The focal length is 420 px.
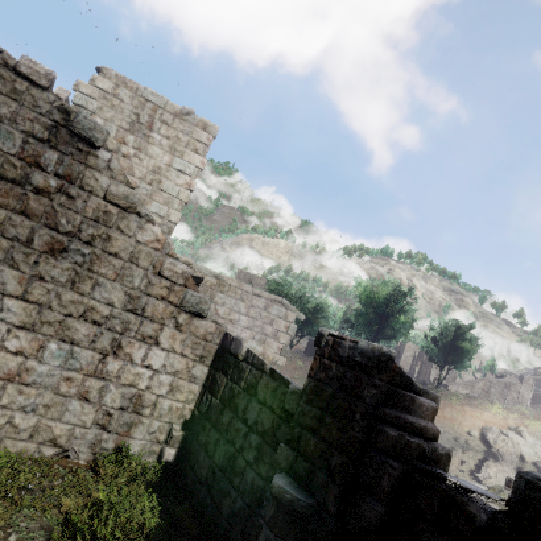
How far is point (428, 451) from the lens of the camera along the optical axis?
516 cm

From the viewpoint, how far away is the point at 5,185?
7.54 meters

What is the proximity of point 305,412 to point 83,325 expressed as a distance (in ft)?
15.9

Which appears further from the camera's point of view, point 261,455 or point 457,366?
point 457,366

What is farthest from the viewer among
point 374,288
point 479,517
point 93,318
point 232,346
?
point 374,288

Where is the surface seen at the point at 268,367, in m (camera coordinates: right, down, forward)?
(-0.06, 1.78, 7.94)

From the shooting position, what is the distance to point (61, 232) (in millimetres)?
8054

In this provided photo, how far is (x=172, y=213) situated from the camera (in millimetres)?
13697

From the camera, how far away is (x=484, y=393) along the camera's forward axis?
6110 centimetres

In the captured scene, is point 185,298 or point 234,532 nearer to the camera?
point 234,532

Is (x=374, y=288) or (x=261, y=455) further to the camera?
(x=374, y=288)

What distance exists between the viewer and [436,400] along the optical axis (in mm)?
5931

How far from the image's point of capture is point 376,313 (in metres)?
51.5

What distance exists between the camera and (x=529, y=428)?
48511 millimetres

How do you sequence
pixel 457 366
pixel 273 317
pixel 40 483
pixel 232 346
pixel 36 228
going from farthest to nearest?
pixel 457 366 > pixel 273 317 > pixel 232 346 > pixel 36 228 > pixel 40 483

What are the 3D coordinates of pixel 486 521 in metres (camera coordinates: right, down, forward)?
(1.99, 2.31, 4.11)

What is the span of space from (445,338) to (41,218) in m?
55.3

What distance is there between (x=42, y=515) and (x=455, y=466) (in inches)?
1636

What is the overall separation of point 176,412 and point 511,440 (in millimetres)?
46612

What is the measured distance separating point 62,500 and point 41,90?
283 inches

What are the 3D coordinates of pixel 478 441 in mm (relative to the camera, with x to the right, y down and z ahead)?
(21740, 17837, 46178)

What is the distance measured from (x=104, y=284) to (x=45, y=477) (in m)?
3.52

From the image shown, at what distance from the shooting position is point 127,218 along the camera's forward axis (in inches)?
342
